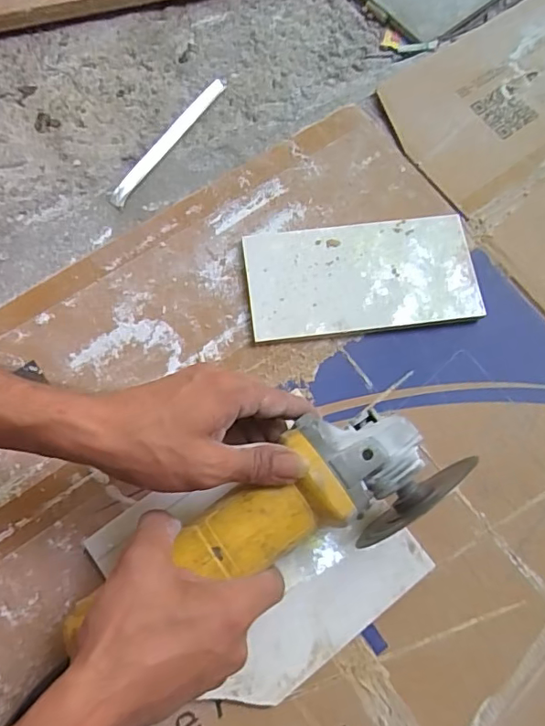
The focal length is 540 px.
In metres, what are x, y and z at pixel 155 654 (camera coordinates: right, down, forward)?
(-0.061, 0.153, 0.282)

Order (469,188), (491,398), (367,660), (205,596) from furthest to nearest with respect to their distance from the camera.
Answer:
(469,188)
(491,398)
(367,660)
(205,596)

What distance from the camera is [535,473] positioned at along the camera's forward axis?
1.427ft

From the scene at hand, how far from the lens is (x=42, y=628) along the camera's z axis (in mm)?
387

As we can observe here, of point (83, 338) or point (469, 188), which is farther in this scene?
point (469, 188)

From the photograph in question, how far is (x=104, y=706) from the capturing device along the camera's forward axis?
264 mm

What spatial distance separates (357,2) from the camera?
0.610m

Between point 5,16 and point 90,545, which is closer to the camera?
point 90,545

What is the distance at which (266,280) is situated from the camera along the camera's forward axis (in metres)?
0.469

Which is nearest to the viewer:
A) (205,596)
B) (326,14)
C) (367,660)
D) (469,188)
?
(205,596)

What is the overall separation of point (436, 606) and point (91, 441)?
28.4 centimetres

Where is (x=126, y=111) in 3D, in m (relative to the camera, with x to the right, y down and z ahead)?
(-0.148, -0.256, 0.547)

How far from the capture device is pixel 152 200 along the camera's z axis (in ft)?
1.684

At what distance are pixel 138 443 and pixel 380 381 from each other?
0.228m

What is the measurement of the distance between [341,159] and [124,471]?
0.365 metres

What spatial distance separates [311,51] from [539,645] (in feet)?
1.956

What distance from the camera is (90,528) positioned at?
1.338ft

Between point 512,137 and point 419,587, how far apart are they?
1.420 feet

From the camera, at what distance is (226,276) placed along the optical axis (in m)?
0.479

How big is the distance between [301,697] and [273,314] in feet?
0.946

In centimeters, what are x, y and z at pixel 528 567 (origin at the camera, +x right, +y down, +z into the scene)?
(19.6, 15.7, 41.3)

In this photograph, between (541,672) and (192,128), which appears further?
(192,128)

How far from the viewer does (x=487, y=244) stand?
49.1cm
